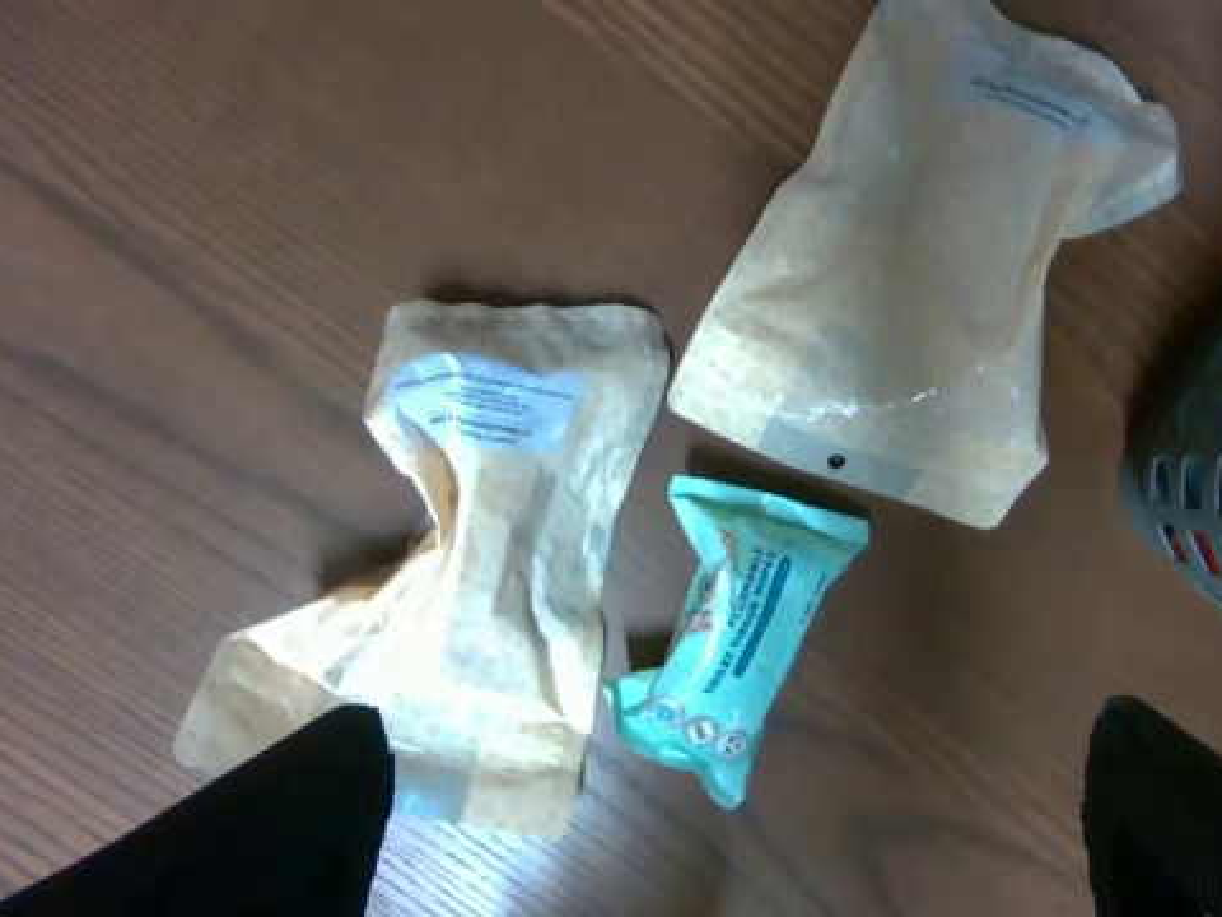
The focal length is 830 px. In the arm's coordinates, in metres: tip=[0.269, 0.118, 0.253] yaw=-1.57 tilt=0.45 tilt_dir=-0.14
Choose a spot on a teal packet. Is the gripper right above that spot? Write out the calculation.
Teal packet: at (777, 546)
Going straight down, the gripper lands at: (648, 531)
Gap right in the image: about 0.050 m
Gap up in the image: about -0.002 m
Image right, in the arm's axes = (cos(yaw), sin(yaw)) = (cos(-1.57), sin(-1.57)) = (0.001, -1.000)
Image up, in the arm's axes = (-sin(yaw), cos(yaw)) = (1.000, 0.001)
Move = gap right * image right + gap up * image up = 0.050 * (0.001, -1.000) + (-0.002) * (1.000, 0.001) = (-0.002, -0.050) m
Target = tip + move = (0.269, 0.118) + (-0.002, -0.050) = (0.267, 0.068) m
Distance to move = sqrt((-0.002)^2 + (-0.050)^2) = 0.050 m
Lined up (within 0.02 m)? 0.050 >= 0.02, so no
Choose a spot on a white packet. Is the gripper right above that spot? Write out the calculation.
White packet: at (994, 149)
Going straight down, the gripper lands at: (648, 531)
Gap right in the image: about 0.130 m
Gap up in the image: about 0.152 m
Image right, in the arm's axes = (cos(yaw), sin(yaw)) = (cos(-1.57), sin(-1.57)) = (0.001, -1.000)
Image up, in the arm's axes = (-sin(yaw), cos(yaw)) = (1.000, 0.001)
Move = gap right * image right + gap up * image up = 0.130 * (0.001, -1.000) + 0.152 * (1.000, 0.001) = (0.152, -0.130) m
Target = tip + move = (0.269, 0.118) + (0.152, -0.130) = (0.421, -0.012) m
Distance to move = sqrt(0.152^2 + (-0.130)^2) = 0.200 m
Lined up (within 0.02 m)? 0.200 >= 0.02, so no
